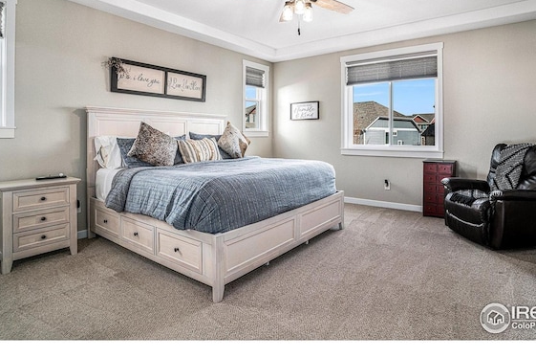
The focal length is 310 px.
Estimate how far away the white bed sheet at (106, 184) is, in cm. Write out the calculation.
Edges: (120, 168), (103, 201)
True size ≈ 39.0 cm
Size in the image = sqrt((120 - 103)^2 + (201 - 168)^2) = 37 px
Distance = focal length * true size / size in the image = 310 * 39.0 / 37 = 326.8 cm
